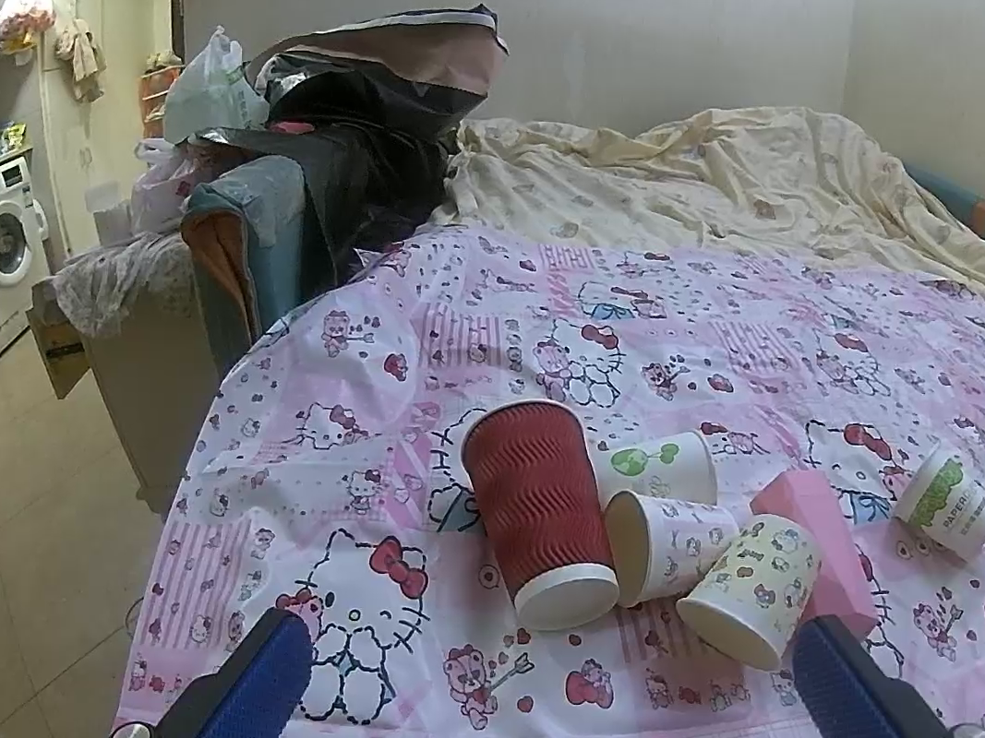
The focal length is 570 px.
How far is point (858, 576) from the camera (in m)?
0.317
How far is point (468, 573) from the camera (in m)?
0.355
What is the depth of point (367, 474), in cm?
38.7
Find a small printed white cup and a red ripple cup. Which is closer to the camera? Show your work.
Small printed white cup: at (749, 604), depth ≈ 27.0 cm
Red ripple cup: at (523, 455), depth ≈ 34.3 cm
Comparison: 27.0 < 34.3
Closer to the camera: small printed white cup
